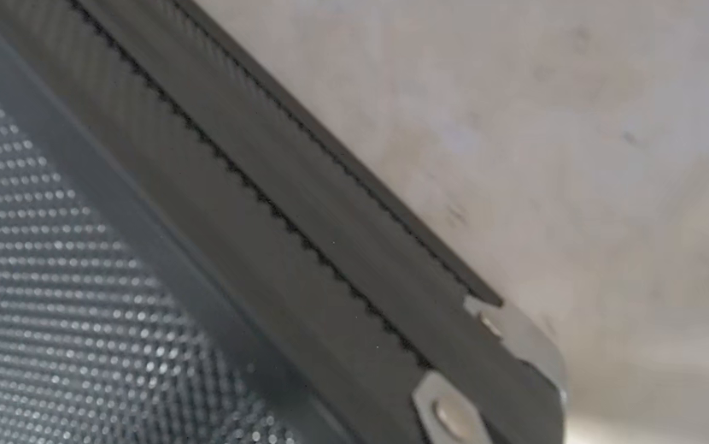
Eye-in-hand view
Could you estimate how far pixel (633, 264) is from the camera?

Estimated at 0.107 metres.

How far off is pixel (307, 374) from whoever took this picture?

That's 0.066 metres.

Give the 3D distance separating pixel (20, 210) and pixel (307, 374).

About 0.049 metres.

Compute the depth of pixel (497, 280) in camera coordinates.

Close to 0.116 metres.

